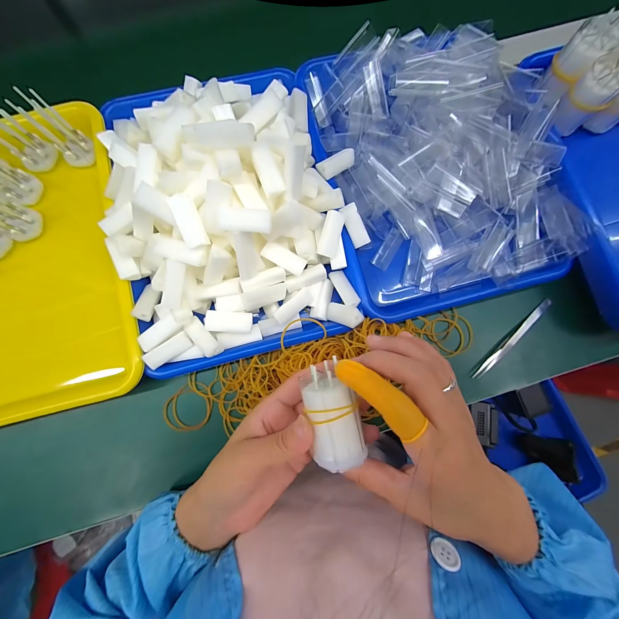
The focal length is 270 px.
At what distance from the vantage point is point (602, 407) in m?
1.12

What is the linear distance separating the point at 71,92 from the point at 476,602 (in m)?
0.99

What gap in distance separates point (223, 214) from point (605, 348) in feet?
1.55

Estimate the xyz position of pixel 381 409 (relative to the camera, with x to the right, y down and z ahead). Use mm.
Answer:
(44, 61, 164)

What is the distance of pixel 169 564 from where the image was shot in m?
0.21

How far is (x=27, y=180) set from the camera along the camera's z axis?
0.31 meters

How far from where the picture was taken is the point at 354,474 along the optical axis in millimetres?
189

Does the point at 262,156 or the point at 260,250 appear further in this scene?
the point at 260,250

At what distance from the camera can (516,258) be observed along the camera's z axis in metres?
0.30

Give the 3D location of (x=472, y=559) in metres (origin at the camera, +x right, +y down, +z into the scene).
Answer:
(0.120, 0.183, 0.196)

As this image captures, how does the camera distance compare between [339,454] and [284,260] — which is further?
[284,260]

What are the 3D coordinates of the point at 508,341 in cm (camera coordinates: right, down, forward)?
(23.2, 3.7, 31.3)

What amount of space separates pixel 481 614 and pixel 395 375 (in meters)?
0.15

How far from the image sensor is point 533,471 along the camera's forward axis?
26.5 cm

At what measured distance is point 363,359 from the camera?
18.2cm

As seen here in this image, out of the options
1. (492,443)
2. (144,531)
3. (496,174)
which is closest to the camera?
(144,531)

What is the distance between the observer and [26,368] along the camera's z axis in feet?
1.20

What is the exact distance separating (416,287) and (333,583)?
0.884ft

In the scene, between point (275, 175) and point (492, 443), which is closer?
point (275, 175)

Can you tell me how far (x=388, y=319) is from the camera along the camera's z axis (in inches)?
11.05

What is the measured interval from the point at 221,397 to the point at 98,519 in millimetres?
180

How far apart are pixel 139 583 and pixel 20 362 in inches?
12.77

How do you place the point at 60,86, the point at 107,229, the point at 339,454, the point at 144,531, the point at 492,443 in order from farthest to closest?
the point at 60,86 → the point at 492,443 → the point at 107,229 → the point at 144,531 → the point at 339,454
